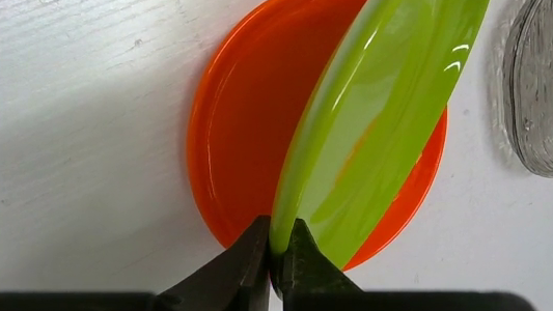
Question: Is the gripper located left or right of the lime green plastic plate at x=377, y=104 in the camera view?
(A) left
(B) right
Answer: A

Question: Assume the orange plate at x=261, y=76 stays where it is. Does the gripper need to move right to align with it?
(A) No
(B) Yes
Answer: A

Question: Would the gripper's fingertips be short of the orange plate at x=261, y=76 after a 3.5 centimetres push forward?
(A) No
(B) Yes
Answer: B

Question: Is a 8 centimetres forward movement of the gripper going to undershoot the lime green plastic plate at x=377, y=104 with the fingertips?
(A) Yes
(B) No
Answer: B

